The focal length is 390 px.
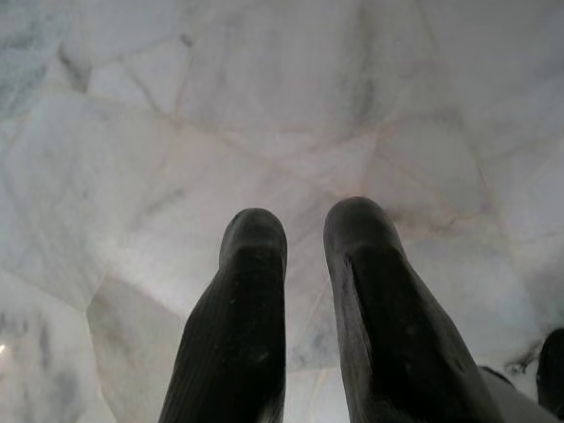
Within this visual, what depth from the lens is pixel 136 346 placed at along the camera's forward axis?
2.308 ft

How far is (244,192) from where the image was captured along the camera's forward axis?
2.307 feet

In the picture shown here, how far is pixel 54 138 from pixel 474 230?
2.697 feet

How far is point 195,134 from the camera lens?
72.8 centimetres

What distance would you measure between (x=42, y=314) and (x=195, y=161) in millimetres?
415

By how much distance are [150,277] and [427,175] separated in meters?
0.530

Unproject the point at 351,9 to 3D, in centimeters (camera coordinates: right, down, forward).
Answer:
(13.1, -38.4, 72.7)

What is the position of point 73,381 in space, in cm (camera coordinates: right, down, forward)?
(-39.0, 31.8, 71.2)

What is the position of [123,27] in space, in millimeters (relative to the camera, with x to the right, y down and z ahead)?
(-337, -391, 807)

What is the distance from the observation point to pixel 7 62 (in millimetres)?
836

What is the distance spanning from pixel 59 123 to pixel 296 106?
1.621 ft

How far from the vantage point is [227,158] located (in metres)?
0.714

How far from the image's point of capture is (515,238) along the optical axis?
63.6 centimetres

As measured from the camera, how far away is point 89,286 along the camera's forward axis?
0.724 metres

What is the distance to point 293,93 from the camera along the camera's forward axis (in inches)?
28.13

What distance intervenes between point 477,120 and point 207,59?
515 mm

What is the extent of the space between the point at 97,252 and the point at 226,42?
18.83 inches

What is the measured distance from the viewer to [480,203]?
65.1cm
